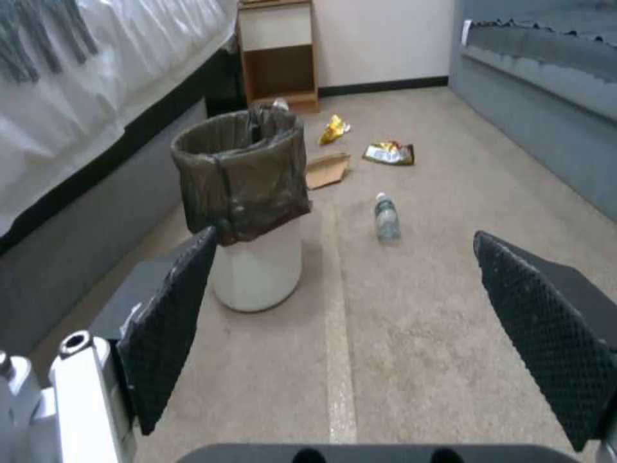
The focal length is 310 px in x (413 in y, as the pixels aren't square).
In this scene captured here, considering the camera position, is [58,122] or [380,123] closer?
[58,122]

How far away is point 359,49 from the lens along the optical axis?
5.843 ft

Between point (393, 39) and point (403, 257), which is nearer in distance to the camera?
point (403, 257)

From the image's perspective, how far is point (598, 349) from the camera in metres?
0.070

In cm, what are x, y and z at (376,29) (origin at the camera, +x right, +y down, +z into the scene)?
(38.8, -85.5, 173.5)

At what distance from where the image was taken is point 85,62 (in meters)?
0.580

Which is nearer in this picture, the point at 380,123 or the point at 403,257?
the point at 403,257

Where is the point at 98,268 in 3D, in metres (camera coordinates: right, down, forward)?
(-0.488, 0.060, 0.726)

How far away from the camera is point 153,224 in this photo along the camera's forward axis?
2.998ft

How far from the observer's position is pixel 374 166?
108.5 centimetres

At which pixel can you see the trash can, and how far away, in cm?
[247,199], 51.0 cm

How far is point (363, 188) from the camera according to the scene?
96.9 centimetres

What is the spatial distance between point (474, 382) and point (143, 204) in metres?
0.844

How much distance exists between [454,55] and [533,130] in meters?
0.819

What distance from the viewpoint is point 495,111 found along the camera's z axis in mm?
1256

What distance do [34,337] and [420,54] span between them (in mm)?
1900

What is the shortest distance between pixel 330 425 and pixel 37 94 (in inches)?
23.06

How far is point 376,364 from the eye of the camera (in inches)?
19.85
